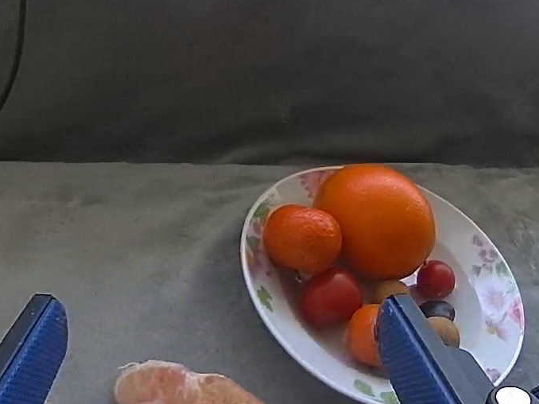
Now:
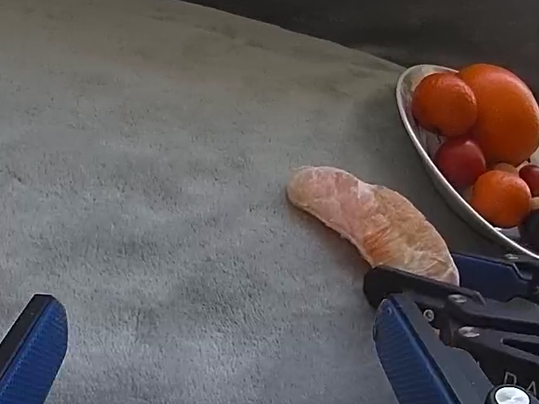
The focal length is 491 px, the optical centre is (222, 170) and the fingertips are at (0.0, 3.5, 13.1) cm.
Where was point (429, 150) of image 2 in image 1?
[286, 301]
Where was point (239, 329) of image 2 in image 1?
out of view
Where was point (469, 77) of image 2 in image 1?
[333, 193]
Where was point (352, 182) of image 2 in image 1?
[179, 377]
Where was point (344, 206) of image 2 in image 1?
out of view
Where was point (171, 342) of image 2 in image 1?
out of view
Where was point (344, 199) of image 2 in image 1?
[169, 401]
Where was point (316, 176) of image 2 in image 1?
[139, 377]
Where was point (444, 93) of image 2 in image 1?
[293, 234]
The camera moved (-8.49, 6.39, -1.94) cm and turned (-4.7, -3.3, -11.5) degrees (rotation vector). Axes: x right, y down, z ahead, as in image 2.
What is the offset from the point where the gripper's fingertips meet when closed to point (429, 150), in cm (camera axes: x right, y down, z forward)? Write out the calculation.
Match in image 1: (286, 301)
Lens distortion: too large to triangulate
Depth ≈ 27.9 cm
Right of the camera ≈ 12.6 cm
Down from the camera ≈ -1.2 cm
Offset = (right, down, depth) − fingertips = (12.6, -1.2, 27.9) − (0.0, 3.5, 13.1) = (12.6, -4.7, 14.8) cm
Between the fingers? no
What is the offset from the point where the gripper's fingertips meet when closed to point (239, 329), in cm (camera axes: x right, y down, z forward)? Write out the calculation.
Match in image 1: out of view, so can't triangulate
Depth ≈ 17.5 cm
Right of the camera ≈ 0.6 cm
Down from the camera ≈ 5.9 cm
Offset = (right, down, depth) − fingertips = (0.6, 5.9, 17.5) − (0.0, 3.5, 13.1) = (0.6, 2.4, 4.4) cm
Between the fingers? no
